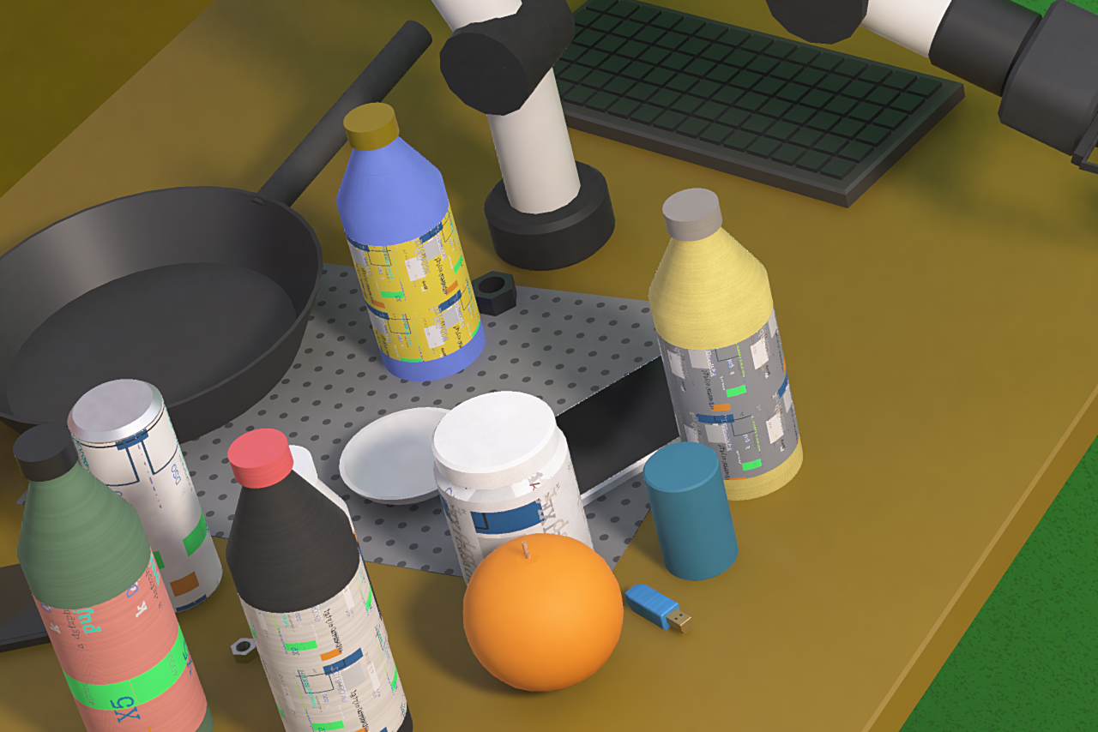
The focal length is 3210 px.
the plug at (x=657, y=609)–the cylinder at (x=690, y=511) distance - 0.05 metres
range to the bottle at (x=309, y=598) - 1.59 metres
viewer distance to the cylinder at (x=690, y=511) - 1.70 metres
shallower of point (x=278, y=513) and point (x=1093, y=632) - point (x=278, y=513)
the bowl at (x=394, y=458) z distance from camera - 1.86 metres
